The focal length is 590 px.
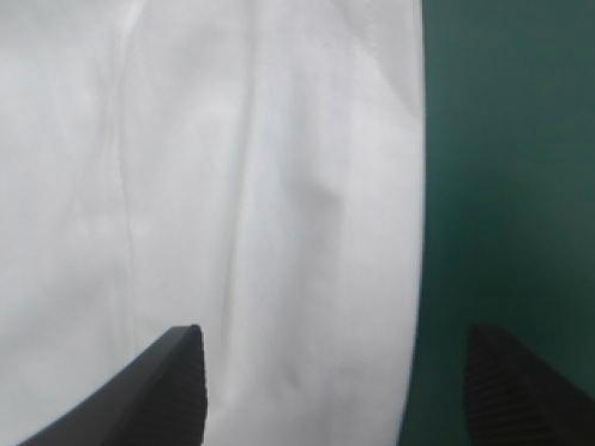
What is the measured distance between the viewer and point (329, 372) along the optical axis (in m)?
0.195

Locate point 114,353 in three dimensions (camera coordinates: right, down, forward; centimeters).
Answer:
(-6.5, 4.6, 21.7)

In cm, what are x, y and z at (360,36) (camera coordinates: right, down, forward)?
(2.0, -6.0, 18.8)

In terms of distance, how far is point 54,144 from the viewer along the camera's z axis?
0.220m

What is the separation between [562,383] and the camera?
0.092 m

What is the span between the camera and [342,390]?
194 mm

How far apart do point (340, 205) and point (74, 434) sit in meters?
0.121

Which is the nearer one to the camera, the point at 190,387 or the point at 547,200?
the point at 190,387

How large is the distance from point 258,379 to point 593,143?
12.9cm

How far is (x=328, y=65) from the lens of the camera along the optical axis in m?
0.191

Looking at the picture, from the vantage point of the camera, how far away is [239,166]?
0.200 m

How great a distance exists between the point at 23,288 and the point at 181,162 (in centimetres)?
7.8

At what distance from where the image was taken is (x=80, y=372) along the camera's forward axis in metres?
0.221

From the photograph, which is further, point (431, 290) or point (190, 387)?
point (431, 290)

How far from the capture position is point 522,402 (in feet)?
0.297

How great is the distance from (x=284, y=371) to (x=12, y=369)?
4.17 inches

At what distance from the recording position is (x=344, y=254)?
0.625 feet

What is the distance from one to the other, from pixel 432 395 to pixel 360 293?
1.52 inches

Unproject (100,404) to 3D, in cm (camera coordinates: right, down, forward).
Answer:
(-2.9, 2.7, 9.0)

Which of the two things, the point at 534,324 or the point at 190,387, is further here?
the point at 534,324

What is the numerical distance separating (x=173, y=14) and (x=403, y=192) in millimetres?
99
